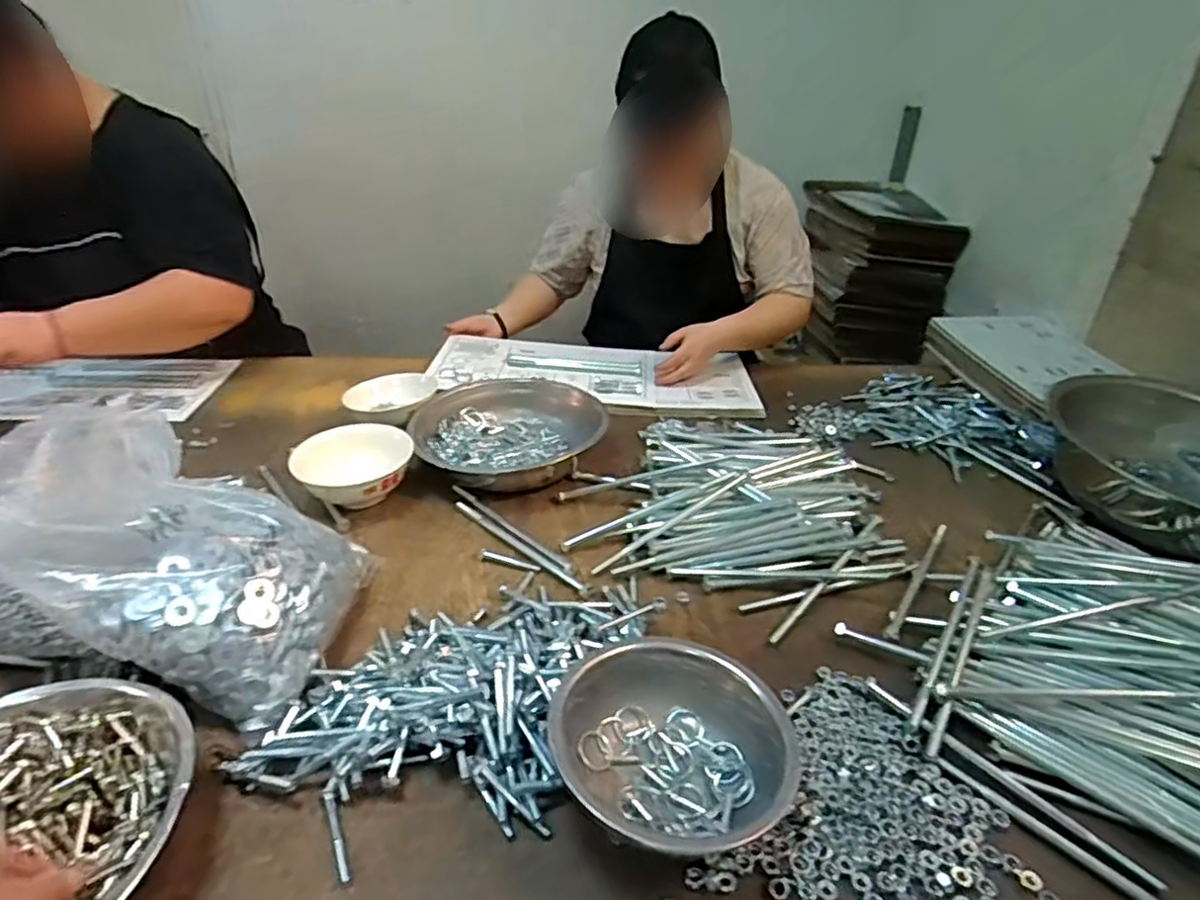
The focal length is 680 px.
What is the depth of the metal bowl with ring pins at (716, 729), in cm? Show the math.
Edges: (549, 746), (799, 748)
Physical size ≈ 18.8 cm
Size in pixels = √((799 − 549)² + (748 − 746)²) = 250 px
Distance from the camera = focal length × physical size ÷ size in pixels = 680 × 18.8 ÷ 250 = 51.1 cm
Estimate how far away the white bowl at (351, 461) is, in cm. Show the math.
Edges: (287, 459), (412, 458)
Physical size ≈ 15.2 cm
Size in pixels = √((412 − 287)² + (459 − 458)²) = 125 px
Distance from the camera = focal length × physical size ÷ size in pixels = 680 × 15.2 ÷ 125 = 82.7 cm
